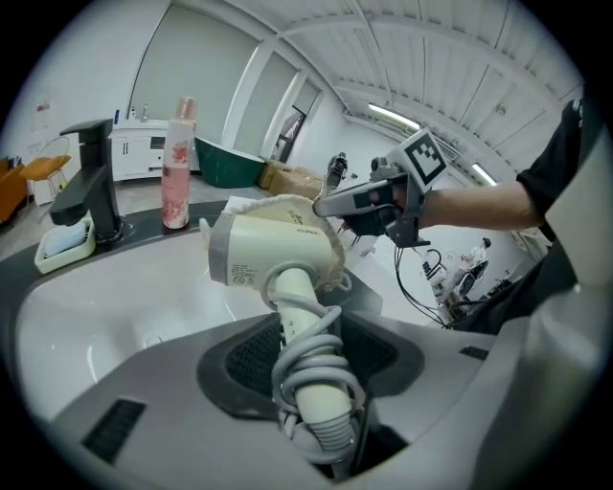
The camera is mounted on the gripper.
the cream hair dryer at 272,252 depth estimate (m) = 0.11
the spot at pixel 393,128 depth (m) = 2.73
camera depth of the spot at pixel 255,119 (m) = 2.10
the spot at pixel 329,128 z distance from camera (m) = 3.34
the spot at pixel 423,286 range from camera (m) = 1.13
